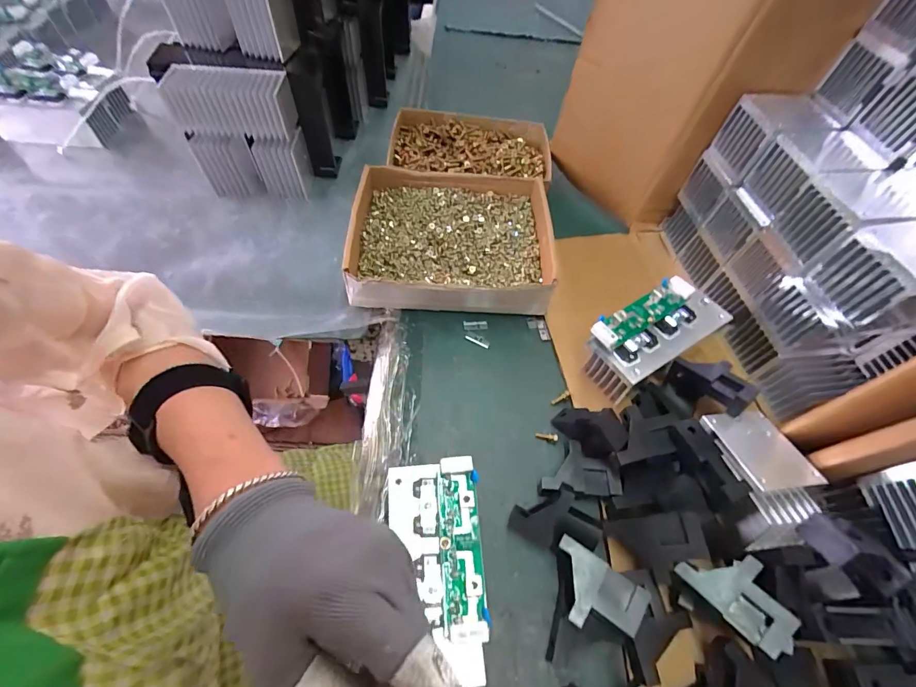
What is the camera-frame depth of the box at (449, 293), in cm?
45.0
